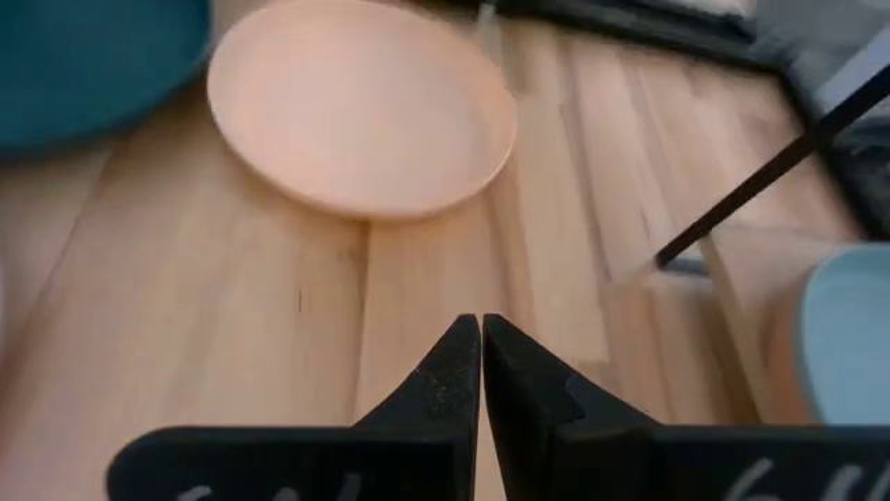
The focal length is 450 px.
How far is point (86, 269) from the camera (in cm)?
20.1
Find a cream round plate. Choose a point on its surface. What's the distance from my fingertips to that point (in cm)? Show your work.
Where the fingertips would meet: pixel (486, 328), depth ≈ 10.9 cm
Cream round plate: pixel (363, 105), depth ≈ 29.3 cm
Forward = object depth - fingertip depth = 29.3 - 10.9 = 18.4 cm
Right of the fingertips ≈ -6.2 cm
Down from the fingertips ≈ -11.5 cm
Distance = √(forward² + right² + down²) = √(18.4² + (-6.2)² + (-11.5)²) = 22.6 cm
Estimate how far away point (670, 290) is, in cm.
28.0
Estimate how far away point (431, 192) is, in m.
0.27
